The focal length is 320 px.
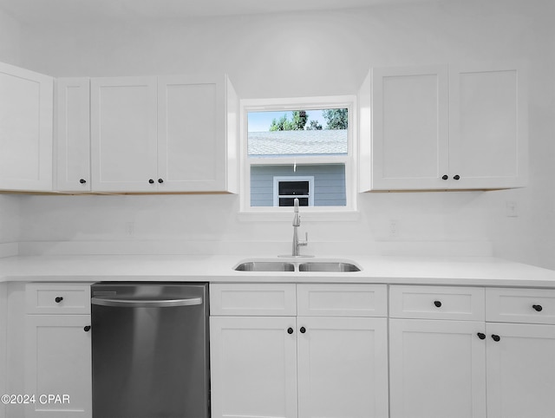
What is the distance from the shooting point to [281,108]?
98.4 inches

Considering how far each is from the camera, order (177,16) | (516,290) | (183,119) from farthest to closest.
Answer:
(177,16), (183,119), (516,290)

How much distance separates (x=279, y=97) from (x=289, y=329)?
5.26ft

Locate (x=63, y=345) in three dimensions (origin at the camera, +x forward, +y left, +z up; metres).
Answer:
(1.69, 1.12, -0.71)

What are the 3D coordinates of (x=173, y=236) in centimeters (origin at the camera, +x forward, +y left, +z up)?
(238, 77, -20)

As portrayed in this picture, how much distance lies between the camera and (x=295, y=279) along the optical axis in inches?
64.4

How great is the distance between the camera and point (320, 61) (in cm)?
234

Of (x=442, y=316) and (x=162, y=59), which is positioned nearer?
(x=442, y=316)

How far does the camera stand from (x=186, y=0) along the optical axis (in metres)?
2.22

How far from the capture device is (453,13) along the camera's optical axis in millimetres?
2240

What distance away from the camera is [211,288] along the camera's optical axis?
65.7 inches

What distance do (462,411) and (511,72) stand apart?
183 centimetres

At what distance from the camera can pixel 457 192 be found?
2.23 metres

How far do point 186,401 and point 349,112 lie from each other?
2.14m

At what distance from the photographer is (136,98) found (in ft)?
6.61

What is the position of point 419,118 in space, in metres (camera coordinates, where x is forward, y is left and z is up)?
(1.90, -0.83, 0.53)

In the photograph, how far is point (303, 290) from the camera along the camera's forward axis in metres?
1.65

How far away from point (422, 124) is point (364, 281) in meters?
0.99

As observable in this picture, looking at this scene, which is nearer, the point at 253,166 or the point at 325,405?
the point at 325,405

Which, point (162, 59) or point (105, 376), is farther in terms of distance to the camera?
point (162, 59)

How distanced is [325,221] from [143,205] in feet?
4.43

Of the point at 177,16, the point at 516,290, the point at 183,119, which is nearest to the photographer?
the point at 516,290

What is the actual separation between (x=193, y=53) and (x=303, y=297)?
1.93 meters
